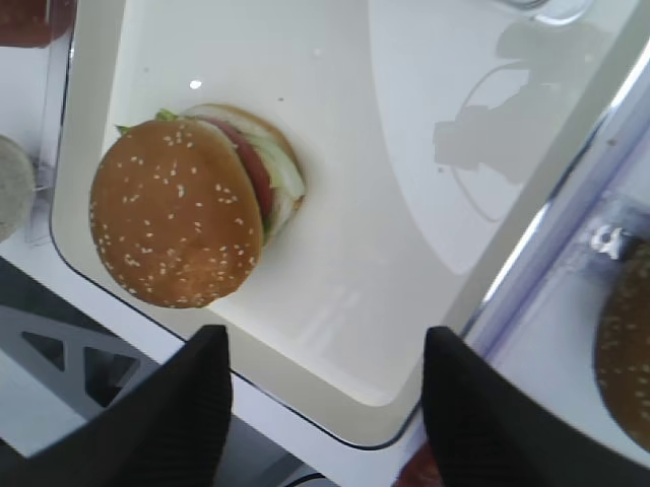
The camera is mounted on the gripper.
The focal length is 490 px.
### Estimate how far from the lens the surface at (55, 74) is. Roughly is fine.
0.27 metres

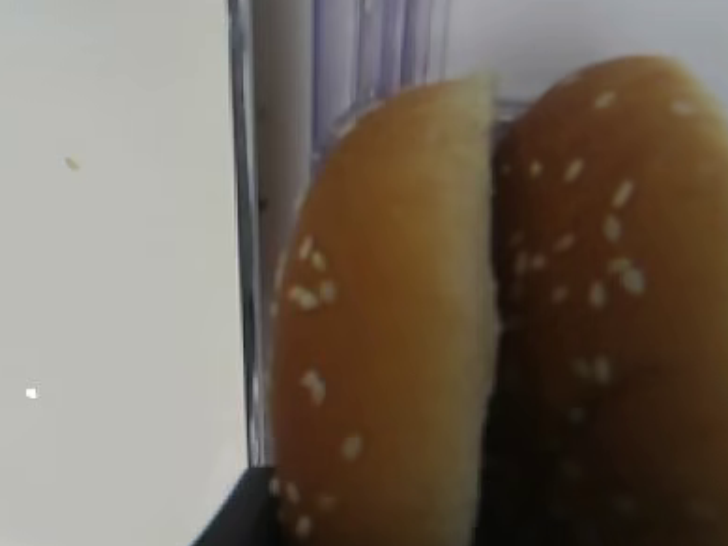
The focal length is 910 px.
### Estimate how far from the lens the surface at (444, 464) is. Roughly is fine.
0.09 metres

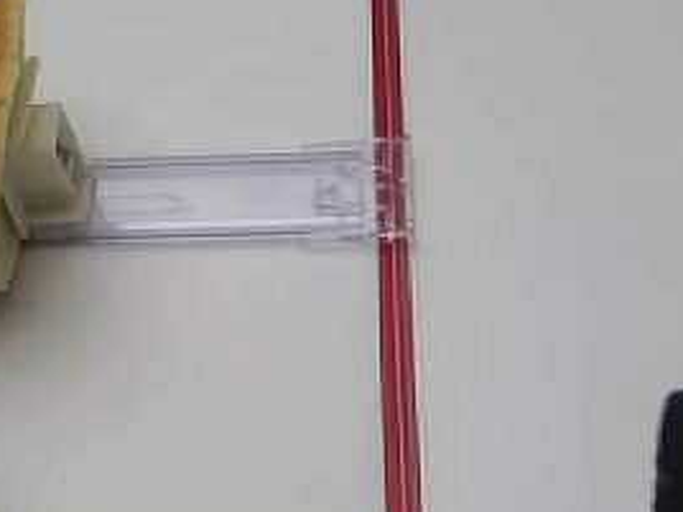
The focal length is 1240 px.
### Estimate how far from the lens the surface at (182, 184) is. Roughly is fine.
0.42 metres

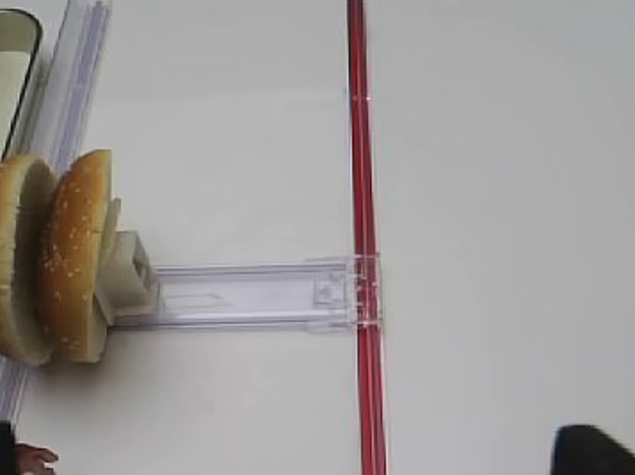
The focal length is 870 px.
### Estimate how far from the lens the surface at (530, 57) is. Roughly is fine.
0.51 metres

